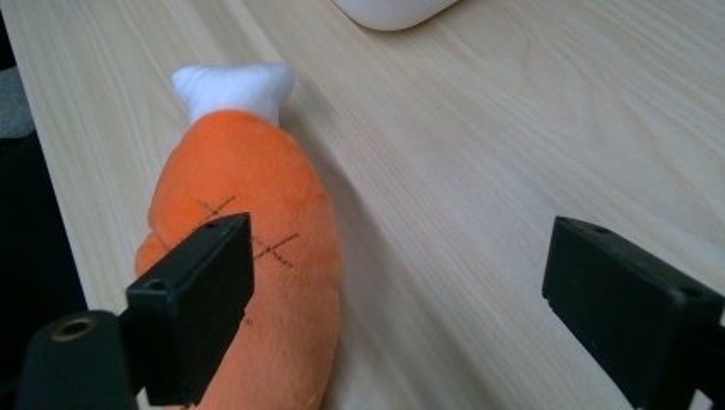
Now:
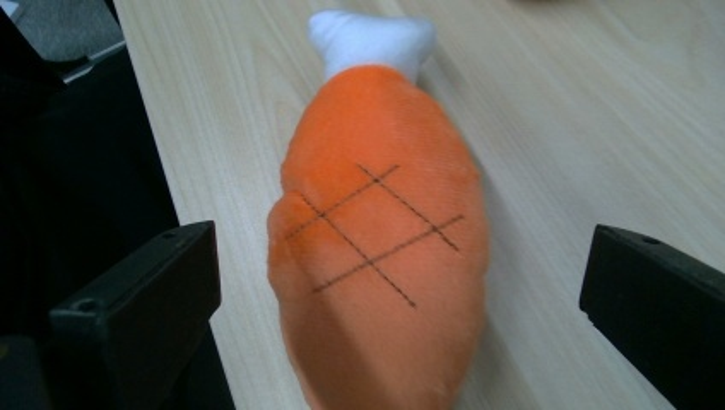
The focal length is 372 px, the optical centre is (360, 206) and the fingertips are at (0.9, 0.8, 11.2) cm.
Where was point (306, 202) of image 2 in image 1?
[159, 240]
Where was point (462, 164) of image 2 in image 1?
[301, 188]
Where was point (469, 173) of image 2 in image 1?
[309, 195]
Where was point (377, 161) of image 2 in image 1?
[215, 195]
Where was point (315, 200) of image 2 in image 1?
[164, 238]
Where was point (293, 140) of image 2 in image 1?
[157, 186]
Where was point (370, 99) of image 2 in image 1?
[214, 141]
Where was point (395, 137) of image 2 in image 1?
[234, 171]
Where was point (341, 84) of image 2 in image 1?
[194, 130]
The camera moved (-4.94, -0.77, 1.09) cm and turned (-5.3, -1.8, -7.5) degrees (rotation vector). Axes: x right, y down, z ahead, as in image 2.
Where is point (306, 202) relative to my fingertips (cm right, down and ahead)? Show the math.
Match in image 1: (159, 240)
Lens distortion: small
Corrected for the turn = (159, 240) rotated by (5.3, 1.8, 7.5) degrees = (174, 180)
Shift in x = 174 - 306 = -132 px
Pixels from centre = 174 - 360 = -186 px
Depth = (focal length × move right - pixels from centre × move ahead) / shift = (372 × (-4.94) - (-186) × 1.09) / (-132) = (-1837.68 - (-202.74)) / (-132) = -1634.94 / (-132) = 12.4 cm
Right of the camera = (x - centre x) × depth / focal length = (306 - 360) × 12.4 / 372 = -1.8 cm
Down from the camera = (y - centre y) × depth / focal length = (202 - 206) × 12.4 / 372 = -0.1 cm
From the fingertips = (right, down, depth) - fingertips = (-1.8, -0.1, 12.4) - (0.9, 0.8, 11.2) = (-2.7, -0.9, 1.2) cm
Between the fingers? maybe
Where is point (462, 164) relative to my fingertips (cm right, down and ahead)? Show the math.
Match in image 1: (301, 188)
Lens distortion: small
Corrected for the turn = (301, 188) rotated by (5.3, 1.8, 7.5) degrees = (318, 147)
Shift in x = 318 - 462 = -144 px
Pixels from centre = 318 - 360 = -42 px
Depth = (focal length × move right - pixels from centre × move ahead) / shift = (372 × (-4.94) - (-42) × 1.09) / (-144) = (-1837.68 - (-45.78)) / (-144) = -1791.9 / (-144) = 12.4 cm
Right of the camera = (x - centre x) × depth / focal length = (462 - 360) × 12.4 / 372 = 3.4 cm
Down from the camera = (y - centre y) × depth / focal length = (164 - 206) × 12.4 / 372 = -1.4 cm
From the fingertips = (right, down, depth) - fingertips = (3.4, -1.4, 12.4) - (0.9, 0.8, 11.2) = (2.5, -2.2, 1.2) cm
Between the fingers? no
